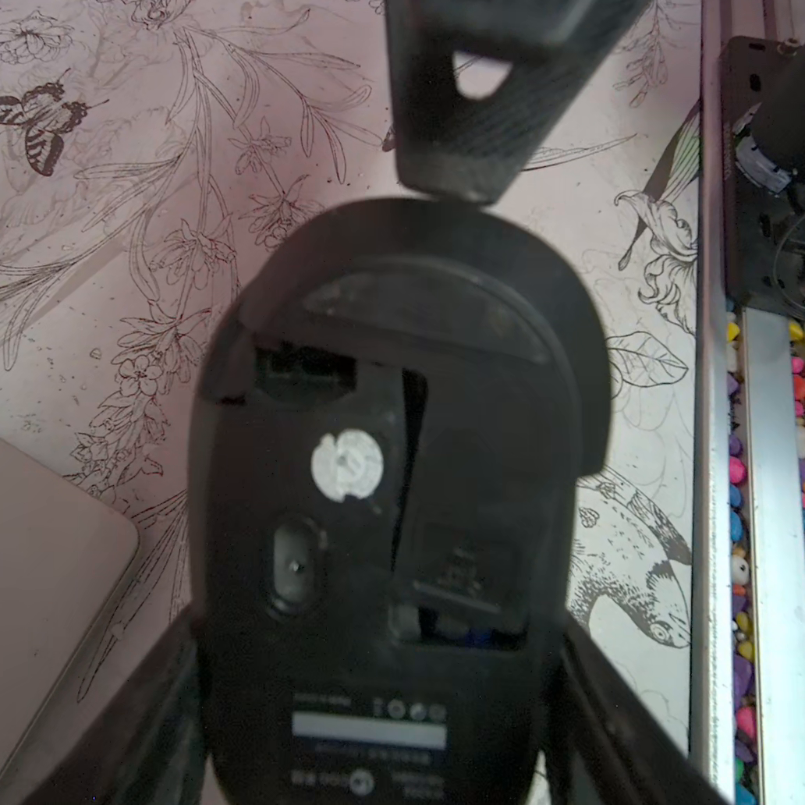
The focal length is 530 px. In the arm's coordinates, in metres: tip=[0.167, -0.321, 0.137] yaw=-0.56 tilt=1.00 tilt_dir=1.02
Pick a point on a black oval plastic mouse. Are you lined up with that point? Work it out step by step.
Black oval plastic mouse: at (391, 495)
Spot straight below the gripper: (379, 634)
Offset right in the image ≈ 0.003 m
Offset up in the image ≈ 0.015 m
Image right, in the arm's axes = (cos(yaw), sin(yaw)) = (cos(-0.56), sin(-0.56)) = (0.847, -0.531)
Image up, in the arm's axes = (-sin(yaw), cos(yaw)) = (0.531, 0.847)
Move = offset right × image right + offset up × image up = 0.003 × (0.847, -0.531) + 0.015 × (0.531, 0.847) = (0.011, 0.011) m
Target = tip + move = (0.167, -0.321) + (0.011, 0.011) = (0.178, -0.310) m
Distance to move = √(0.011² + 0.011²) = 0.016 m
Lined up (within 0.02 m)? 0.016 < 0.02, so yes
